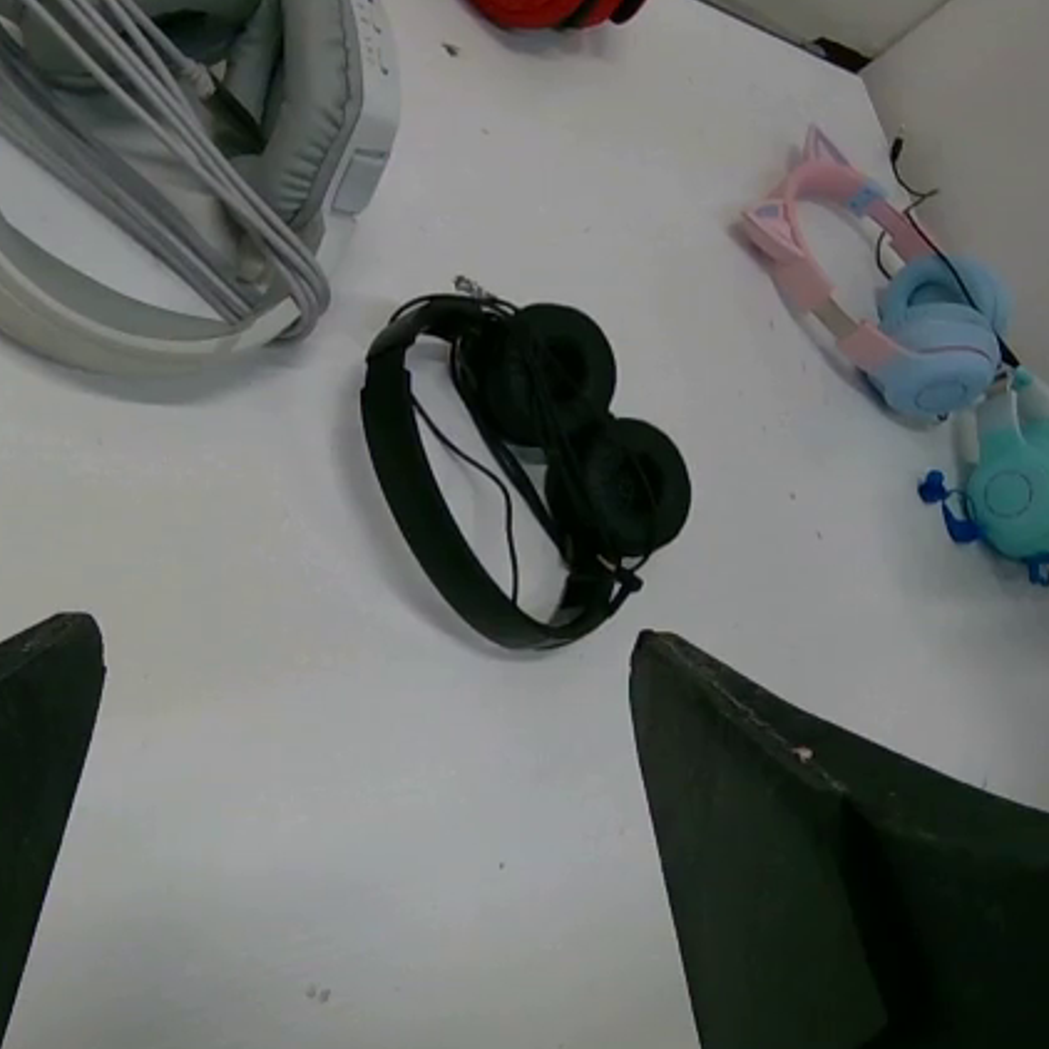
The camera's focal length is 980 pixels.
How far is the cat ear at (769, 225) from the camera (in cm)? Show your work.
Real span: about 4.2 cm
Endpoints: (761, 202), (781, 261)
Apparent span = sqrt((781 - 761)^2 + (261 - 202)^2) = 62 px
Distance from the camera = focal length * real span / apparent span = 980 * 4.2 / 62 = 66.4 cm
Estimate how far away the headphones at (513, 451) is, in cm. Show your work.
Real span: about 16.6 cm
Endpoints: (417, 301), (615, 611)
Apparent span = sqrt((615 - 417)^2 + (611 - 301)^2) = 368 px
Distance from the camera = focal length * real span / apparent span = 980 * 16.6 / 368 = 44.2 cm
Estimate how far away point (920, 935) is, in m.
0.066
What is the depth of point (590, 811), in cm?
43.4
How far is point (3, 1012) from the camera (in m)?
0.118
